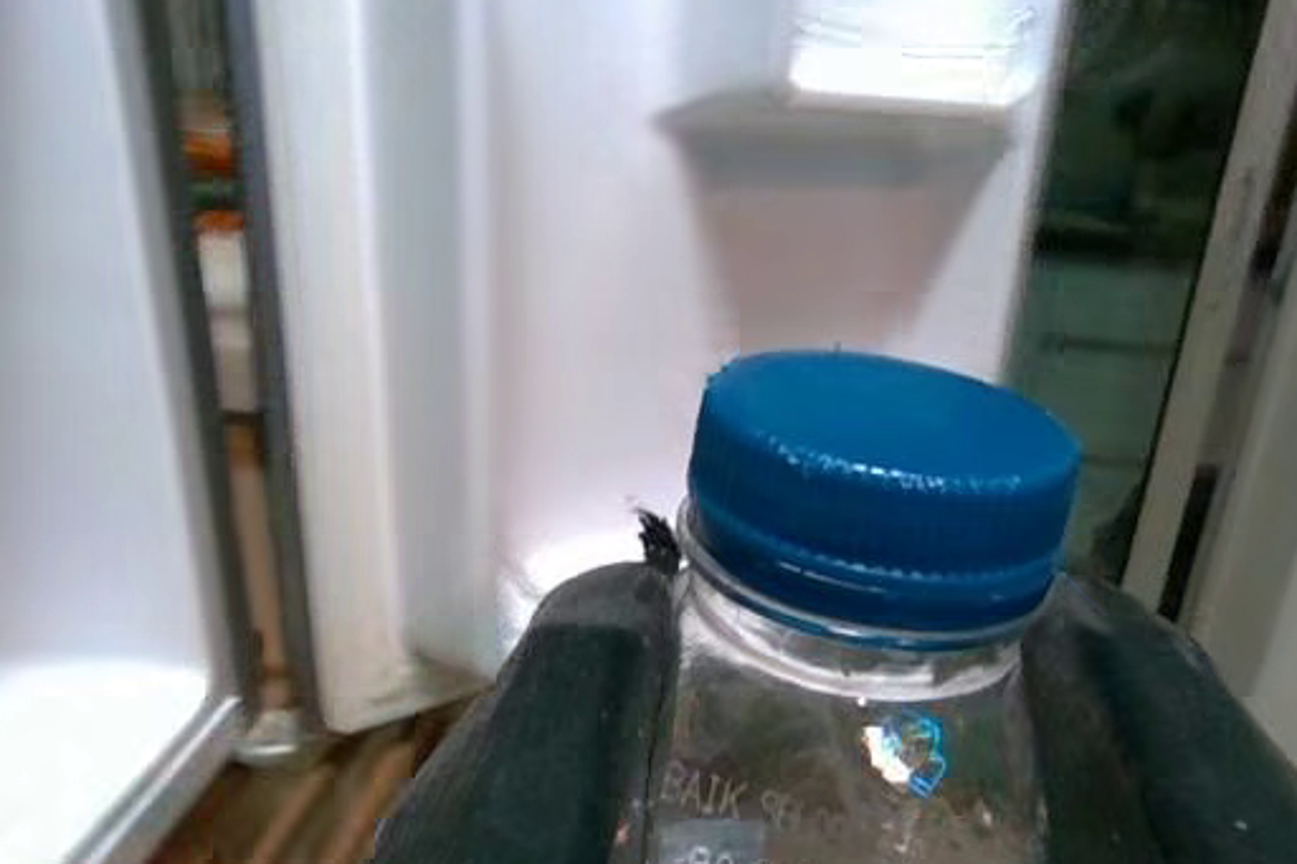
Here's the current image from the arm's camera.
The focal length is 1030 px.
The width of the blue cap is 1.1 inches.
In camera coordinates, the blue cap has a depth of 2.7 inches.
